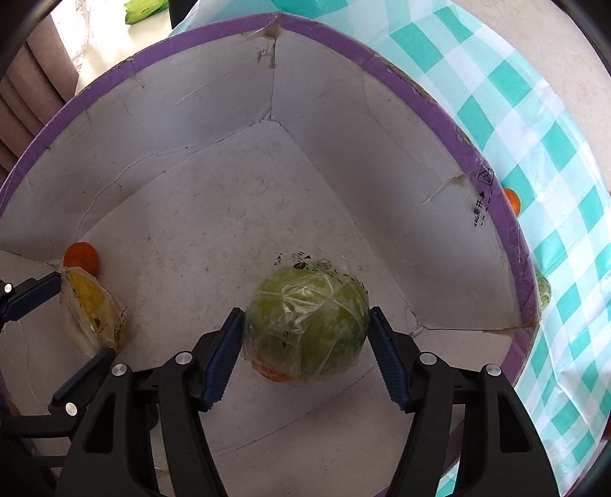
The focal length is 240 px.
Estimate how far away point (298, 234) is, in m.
0.18
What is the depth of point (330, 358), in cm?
8.9
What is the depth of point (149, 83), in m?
0.10
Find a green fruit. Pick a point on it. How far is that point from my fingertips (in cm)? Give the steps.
Where the fingertips would meet: at (309, 319), depth ≈ 12.9 cm
Green fruit: at (308, 314), depth ≈ 8.8 cm
Forward = object depth - fingertip depth = 8.8 - 12.9 = -4.1 cm
Right of the fingertips ≈ -0.1 cm
Down from the fingertips ≈ -1.3 cm
Straight-line distance = sqrt(forward^2 + right^2 + down^2) = sqrt((-4.1)^2 + (-0.1)^2 + (-1.3)^2) = 4.3 cm
